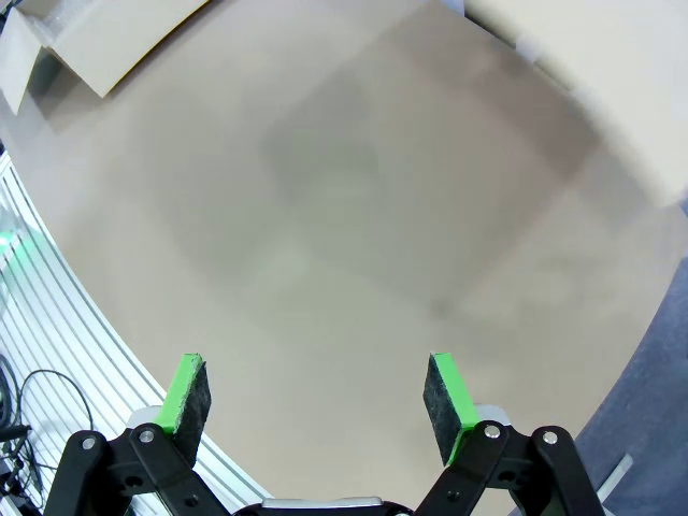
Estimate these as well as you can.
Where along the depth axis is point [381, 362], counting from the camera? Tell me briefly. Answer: It's about 38.2 centimetres away.
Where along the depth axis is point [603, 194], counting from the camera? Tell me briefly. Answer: It's about 39.3 centimetres away.
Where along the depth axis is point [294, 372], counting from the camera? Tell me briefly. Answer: It's about 38.6 centimetres away.
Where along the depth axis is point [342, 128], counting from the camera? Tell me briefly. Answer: It's about 41.8 centimetres away.
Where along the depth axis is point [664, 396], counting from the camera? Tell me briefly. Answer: It's about 112.0 centimetres away.
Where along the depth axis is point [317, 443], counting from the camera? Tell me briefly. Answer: It's about 37.4 centimetres away.
